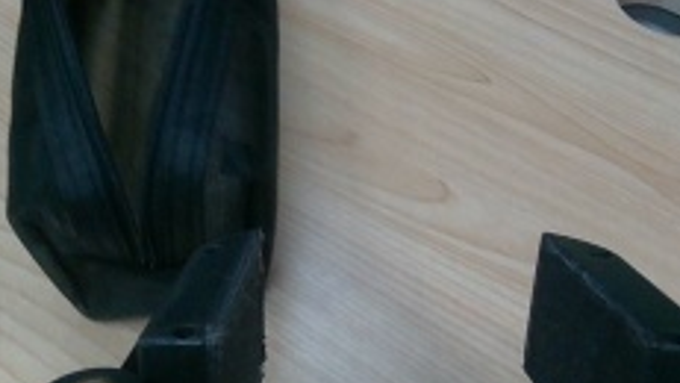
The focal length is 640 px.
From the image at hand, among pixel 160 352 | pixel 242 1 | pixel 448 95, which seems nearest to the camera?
pixel 160 352

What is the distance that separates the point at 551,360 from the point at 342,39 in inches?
8.19

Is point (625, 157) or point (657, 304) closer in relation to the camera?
point (657, 304)

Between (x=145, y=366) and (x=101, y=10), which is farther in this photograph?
(x=101, y=10)

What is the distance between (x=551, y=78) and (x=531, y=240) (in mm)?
87

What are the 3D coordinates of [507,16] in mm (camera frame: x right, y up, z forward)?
(76, 79, 299)

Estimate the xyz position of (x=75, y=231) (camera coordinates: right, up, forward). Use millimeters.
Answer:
(-63, -10, 152)

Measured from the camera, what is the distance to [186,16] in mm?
169

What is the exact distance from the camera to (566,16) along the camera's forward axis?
0.990ft

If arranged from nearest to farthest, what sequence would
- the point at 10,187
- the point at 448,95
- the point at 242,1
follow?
the point at 10,187 < the point at 242,1 < the point at 448,95

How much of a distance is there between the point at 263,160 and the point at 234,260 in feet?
0.231

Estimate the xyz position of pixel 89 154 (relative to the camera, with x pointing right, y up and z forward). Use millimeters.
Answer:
(-58, 8, 148)

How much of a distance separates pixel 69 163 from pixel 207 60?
4.2cm

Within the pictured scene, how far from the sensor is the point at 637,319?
0.076m

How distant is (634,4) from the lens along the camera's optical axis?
1.085ft

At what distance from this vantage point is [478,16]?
298 mm

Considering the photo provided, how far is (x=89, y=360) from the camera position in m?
0.182

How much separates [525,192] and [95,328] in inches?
5.99

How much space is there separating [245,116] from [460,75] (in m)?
0.135

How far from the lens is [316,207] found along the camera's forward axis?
22.3cm

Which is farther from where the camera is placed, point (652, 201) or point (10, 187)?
point (652, 201)

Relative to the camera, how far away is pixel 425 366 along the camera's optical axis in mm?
187

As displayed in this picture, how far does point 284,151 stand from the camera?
239 mm
